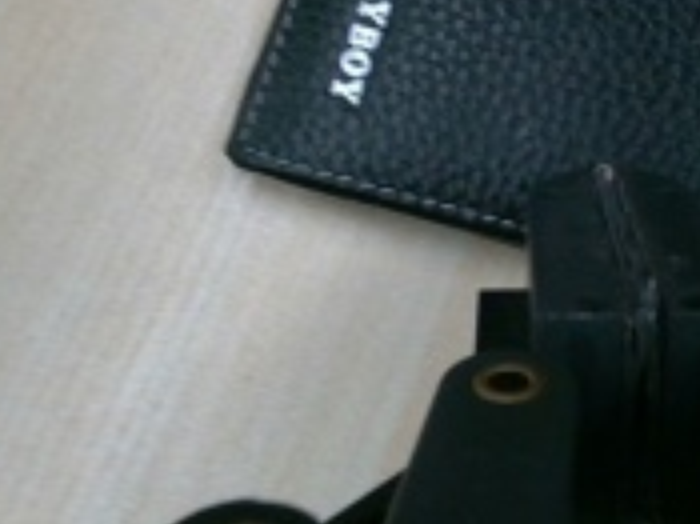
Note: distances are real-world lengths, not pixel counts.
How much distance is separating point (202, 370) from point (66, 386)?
0.018 metres

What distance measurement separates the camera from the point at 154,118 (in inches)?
5.28

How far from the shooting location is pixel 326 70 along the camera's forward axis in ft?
0.400

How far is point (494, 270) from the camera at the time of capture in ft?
0.410

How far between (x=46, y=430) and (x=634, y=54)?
95mm

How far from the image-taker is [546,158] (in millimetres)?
117

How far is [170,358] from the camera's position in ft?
0.419

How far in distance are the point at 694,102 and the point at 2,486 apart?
10.6 cm

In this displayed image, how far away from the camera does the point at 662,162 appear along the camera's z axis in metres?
0.116

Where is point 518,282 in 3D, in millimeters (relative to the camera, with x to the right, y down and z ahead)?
(24, 3, 124)

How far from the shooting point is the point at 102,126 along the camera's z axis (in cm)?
13.5

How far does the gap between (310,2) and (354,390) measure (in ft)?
0.179

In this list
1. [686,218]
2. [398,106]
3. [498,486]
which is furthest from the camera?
[398,106]

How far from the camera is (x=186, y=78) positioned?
135mm

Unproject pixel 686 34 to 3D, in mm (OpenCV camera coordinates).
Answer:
(48, -33, 117)

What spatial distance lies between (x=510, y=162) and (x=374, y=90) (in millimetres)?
21

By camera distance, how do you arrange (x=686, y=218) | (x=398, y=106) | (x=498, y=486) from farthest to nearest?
(x=398, y=106) > (x=686, y=218) > (x=498, y=486)

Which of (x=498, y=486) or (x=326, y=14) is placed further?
(x=326, y=14)

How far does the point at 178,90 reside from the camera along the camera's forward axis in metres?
0.135

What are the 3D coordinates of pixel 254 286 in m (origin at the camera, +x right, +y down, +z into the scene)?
(-0.013, 0.003, 0.128)

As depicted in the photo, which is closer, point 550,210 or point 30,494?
point 550,210

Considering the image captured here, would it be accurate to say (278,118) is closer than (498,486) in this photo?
No

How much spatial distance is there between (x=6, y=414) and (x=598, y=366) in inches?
3.56
